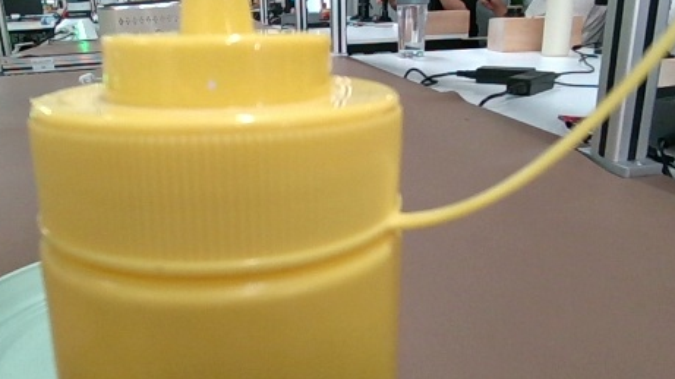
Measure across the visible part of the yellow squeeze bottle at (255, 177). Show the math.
Physical size ≈ 5.6 cm
Edges: (37, 177), (397, 177)
Apparent size = 397 - 37 = 360 px
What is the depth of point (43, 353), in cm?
30.3
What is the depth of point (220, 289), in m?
0.08
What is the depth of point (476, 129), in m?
0.75
